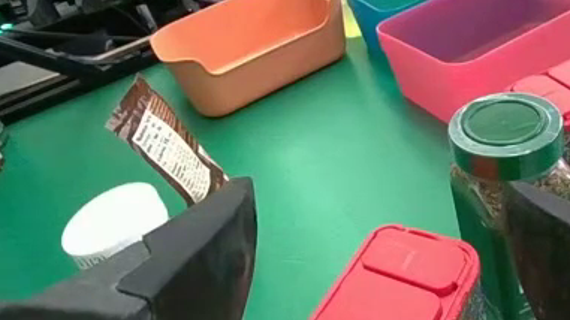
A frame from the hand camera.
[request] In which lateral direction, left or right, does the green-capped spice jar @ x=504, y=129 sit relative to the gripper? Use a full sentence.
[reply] In the photo, the green-capped spice jar @ x=504, y=129 is found to the right of the gripper.
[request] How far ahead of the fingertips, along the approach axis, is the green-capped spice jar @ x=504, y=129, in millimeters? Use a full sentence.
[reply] Along where the gripper points, the separation between its tips and the green-capped spice jar @ x=504, y=129 is 84 millimeters.
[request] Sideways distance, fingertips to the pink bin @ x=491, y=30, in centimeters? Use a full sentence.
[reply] To line the gripper up with the pink bin @ x=491, y=30, it needs to move 14.2 centimeters to the right.
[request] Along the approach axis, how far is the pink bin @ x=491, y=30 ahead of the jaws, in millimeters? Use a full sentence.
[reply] The gripper's remaining advance to be level with the pink bin @ x=491, y=30 is 385 millimeters.
